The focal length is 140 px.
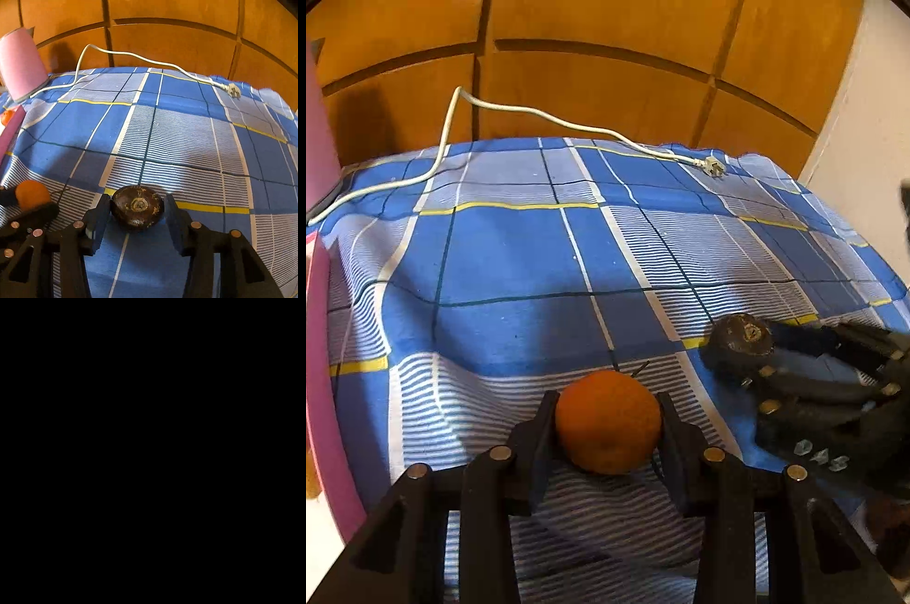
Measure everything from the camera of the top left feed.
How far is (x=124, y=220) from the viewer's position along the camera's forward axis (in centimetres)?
9.9

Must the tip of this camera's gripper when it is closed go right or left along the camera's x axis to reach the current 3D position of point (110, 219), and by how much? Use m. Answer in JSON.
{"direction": "left", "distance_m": 0.025}

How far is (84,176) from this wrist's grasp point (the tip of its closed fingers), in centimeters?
6.5

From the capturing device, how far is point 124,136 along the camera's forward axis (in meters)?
0.183

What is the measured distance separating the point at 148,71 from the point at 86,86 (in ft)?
0.517

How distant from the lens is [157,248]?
0.097m

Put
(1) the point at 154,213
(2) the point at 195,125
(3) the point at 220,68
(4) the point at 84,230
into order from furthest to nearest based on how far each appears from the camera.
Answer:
(3) the point at 220,68
(2) the point at 195,125
(1) the point at 154,213
(4) the point at 84,230

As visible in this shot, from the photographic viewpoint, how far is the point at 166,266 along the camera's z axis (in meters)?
0.086

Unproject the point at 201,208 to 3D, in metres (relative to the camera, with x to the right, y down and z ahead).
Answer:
(0.053, 0.057, 0.123)

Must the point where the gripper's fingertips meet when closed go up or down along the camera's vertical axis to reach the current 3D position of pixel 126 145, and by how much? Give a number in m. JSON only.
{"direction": "up", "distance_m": 0.051}

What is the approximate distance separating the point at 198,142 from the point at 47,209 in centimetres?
18.9

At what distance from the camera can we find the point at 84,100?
241mm

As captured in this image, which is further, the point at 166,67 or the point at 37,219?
the point at 166,67

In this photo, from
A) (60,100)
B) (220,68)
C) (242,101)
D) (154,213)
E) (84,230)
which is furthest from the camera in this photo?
(220,68)

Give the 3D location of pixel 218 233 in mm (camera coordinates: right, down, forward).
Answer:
(47, 53, 72)

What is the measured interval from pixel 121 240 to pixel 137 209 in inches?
1.33

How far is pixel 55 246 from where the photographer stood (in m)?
0.054

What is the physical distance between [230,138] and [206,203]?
0.117m

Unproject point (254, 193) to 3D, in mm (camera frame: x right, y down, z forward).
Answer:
(133, 51, 133)

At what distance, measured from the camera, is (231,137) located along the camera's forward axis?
19.2 centimetres

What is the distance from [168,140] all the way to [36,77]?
41.1 cm

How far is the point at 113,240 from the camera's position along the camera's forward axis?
0.099 metres

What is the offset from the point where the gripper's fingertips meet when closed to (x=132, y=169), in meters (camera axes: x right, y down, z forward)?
(-0.008, -0.024, 0.024)

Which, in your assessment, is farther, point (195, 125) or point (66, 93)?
point (66, 93)

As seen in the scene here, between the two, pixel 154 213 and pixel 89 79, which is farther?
pixel 89 79

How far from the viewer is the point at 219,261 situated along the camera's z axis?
0.280 feet

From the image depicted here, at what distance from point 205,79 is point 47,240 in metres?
0.428
